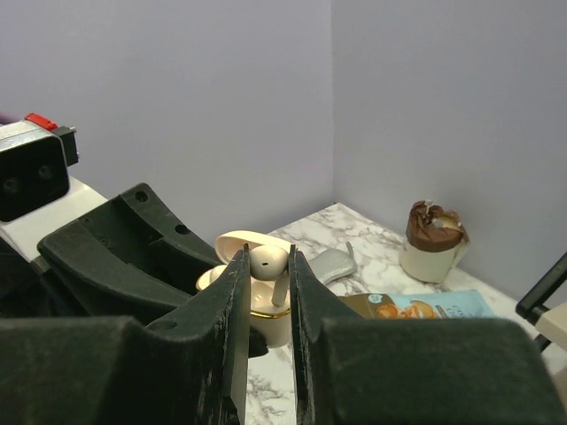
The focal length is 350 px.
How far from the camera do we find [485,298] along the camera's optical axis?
0.696m

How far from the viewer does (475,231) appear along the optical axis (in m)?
0.718

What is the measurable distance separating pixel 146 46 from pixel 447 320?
0.722 m

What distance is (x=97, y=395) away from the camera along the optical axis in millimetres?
33

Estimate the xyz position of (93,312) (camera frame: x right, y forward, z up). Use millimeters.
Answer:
(-99, 177, -51)

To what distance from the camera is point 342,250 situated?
0.855 meters

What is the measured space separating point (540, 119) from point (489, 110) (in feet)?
0.273

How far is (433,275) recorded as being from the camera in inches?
28.52

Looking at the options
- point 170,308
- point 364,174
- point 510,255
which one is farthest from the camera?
point 364,174

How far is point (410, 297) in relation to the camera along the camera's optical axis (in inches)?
26.05

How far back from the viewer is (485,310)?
650mm

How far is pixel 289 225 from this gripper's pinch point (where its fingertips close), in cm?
81.3

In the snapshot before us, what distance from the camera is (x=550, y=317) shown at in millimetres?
362

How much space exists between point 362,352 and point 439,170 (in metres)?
0.784

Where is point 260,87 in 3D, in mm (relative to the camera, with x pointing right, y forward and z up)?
(-59, 789, 289)

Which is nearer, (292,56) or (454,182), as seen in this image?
(454,182)

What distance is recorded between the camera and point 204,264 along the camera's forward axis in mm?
198

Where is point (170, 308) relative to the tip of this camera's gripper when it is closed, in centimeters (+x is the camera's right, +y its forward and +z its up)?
(-5.0, 1.9, -2.6)

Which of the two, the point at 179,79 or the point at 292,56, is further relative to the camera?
the point at 292,56

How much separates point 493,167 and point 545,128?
0.350 ft

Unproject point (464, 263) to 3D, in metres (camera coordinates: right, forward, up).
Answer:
(0.396, 0.765, -0.109)

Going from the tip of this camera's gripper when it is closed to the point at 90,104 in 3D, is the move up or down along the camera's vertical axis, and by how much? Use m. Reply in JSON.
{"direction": "up", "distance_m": 0.214}

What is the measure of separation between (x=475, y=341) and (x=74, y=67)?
0.709 metres

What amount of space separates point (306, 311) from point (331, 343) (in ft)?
0.158

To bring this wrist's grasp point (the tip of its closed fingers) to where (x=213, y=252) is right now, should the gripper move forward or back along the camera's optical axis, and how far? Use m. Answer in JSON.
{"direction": "forward", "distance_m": 0.055}

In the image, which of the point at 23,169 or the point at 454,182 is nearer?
the point at 23,169

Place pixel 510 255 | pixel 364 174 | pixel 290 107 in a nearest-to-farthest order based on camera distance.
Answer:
pixel 510 255
pixel 290 107
pixel 364 174
